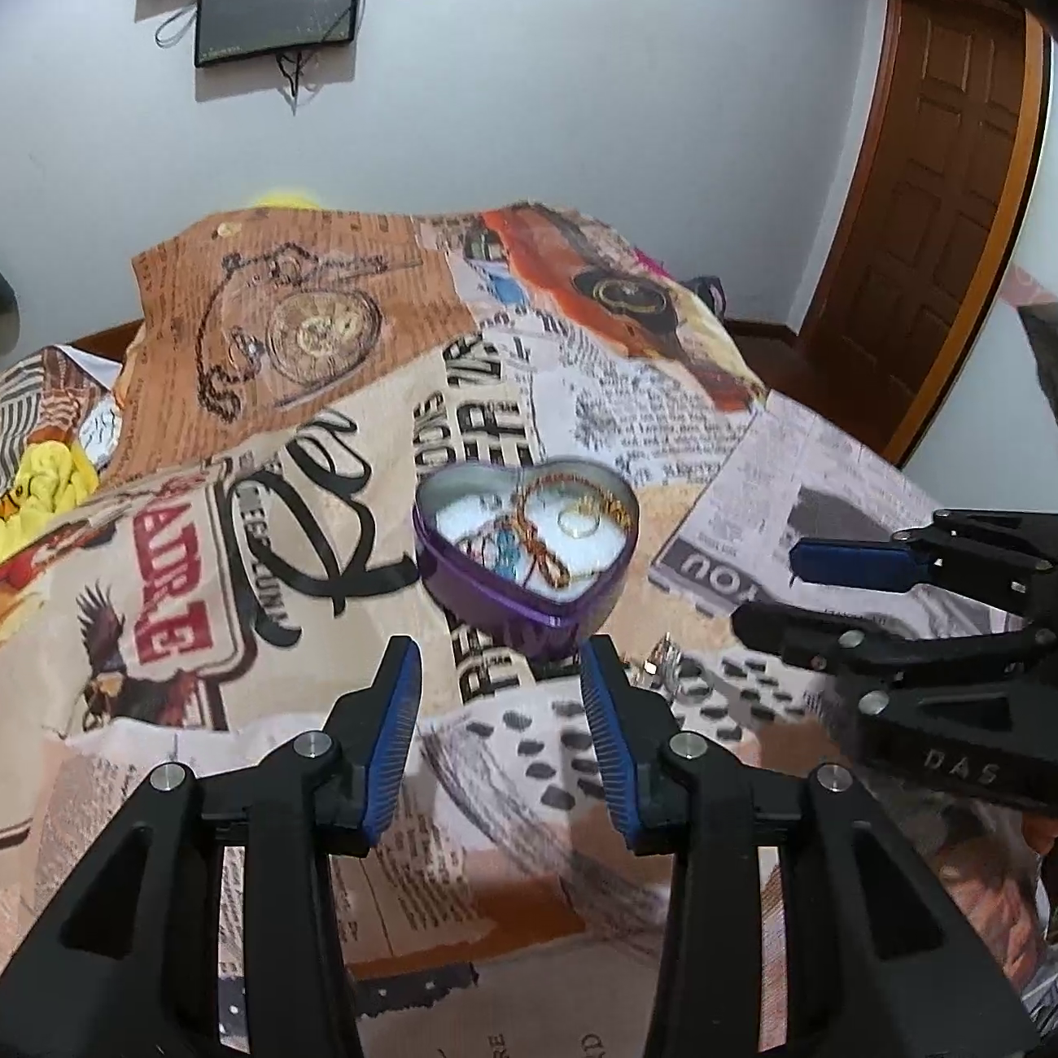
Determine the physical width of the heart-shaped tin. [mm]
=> 86 mm
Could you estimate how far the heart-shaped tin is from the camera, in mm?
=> 207 mm
